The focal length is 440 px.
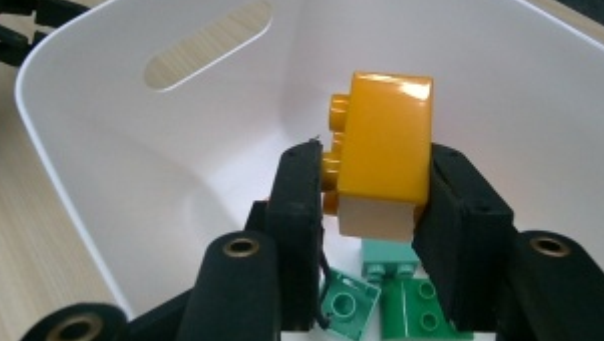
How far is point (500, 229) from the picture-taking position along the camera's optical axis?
7.3 centimetres

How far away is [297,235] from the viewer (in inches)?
2.98

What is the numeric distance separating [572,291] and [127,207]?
0.211 m

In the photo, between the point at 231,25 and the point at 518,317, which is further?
the point at 231,25

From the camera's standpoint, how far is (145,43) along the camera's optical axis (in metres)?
0.218

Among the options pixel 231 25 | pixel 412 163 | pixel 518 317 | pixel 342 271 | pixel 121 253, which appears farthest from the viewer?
pixel 231 25

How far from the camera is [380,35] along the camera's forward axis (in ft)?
0.833

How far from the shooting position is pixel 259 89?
0.966ft

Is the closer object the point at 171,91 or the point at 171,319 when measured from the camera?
the point at 171,319

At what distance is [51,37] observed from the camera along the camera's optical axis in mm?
186

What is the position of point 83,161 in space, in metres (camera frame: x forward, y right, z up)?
(0.197, -0.096, 0.004)

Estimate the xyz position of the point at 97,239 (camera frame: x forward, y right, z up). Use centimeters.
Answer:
(14.1, -6.4, -2.1)

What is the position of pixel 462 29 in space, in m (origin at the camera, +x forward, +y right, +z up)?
(0.204, 0.078, 0.069)

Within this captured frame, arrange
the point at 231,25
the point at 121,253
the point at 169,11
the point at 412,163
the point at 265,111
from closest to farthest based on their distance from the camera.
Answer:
1. the point at 412,163
2. the point at 121,253
3. the point at 169,11
4. the point at 265,111
5. the point at 231,25

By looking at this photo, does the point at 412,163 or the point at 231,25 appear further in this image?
the point at 231,25

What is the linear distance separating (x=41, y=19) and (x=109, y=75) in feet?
0.590

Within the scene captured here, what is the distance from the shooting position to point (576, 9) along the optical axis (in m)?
1.253

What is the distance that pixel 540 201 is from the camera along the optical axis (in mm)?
228

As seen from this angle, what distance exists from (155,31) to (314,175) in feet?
0.540

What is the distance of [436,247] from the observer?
8.6 cm

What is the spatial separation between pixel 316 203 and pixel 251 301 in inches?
0.97

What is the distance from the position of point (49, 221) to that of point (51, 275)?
1.61 inches

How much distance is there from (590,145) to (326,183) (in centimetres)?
14.8
